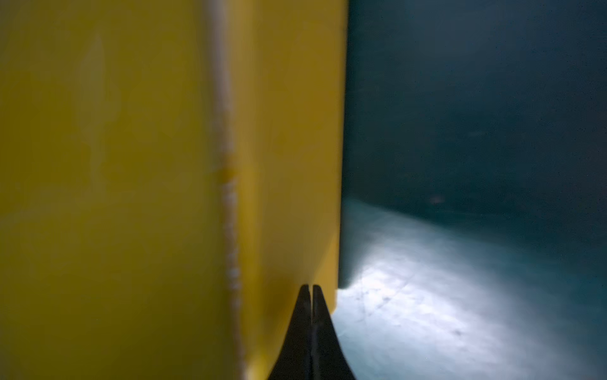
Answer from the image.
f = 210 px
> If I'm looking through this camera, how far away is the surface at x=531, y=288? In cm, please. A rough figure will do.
8 centimetres
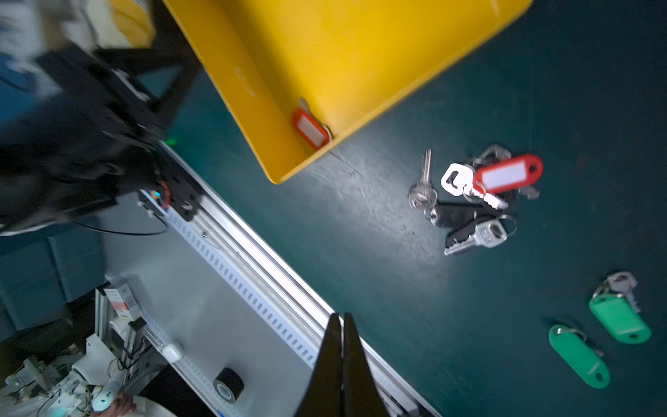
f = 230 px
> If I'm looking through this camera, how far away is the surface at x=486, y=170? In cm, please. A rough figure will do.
19 centimetres
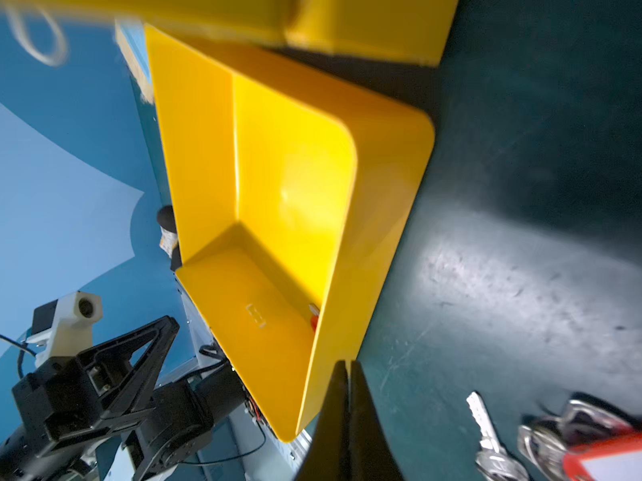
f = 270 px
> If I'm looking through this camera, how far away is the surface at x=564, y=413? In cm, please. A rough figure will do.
11 centimetres
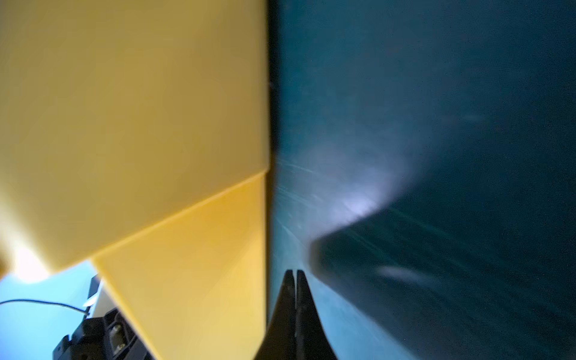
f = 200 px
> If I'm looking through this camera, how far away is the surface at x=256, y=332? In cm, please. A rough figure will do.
14 centimetres
